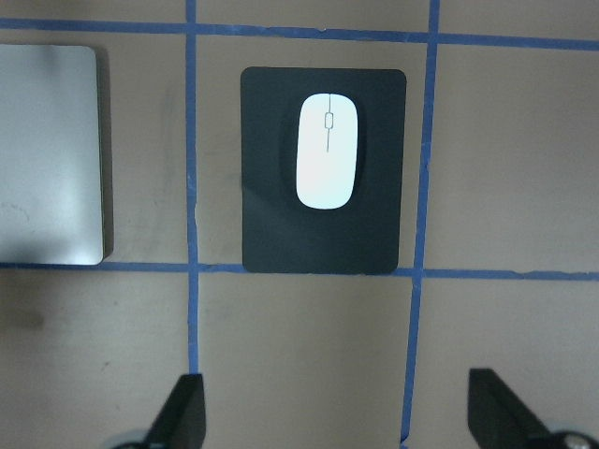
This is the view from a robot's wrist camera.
Vertical misalignment, gripper frame, to the white mouse @ (328, 133): how much and which way?
Up by 4.8 inches
Depth reading at the white mouse @ (328, 133)?
16.5 inches
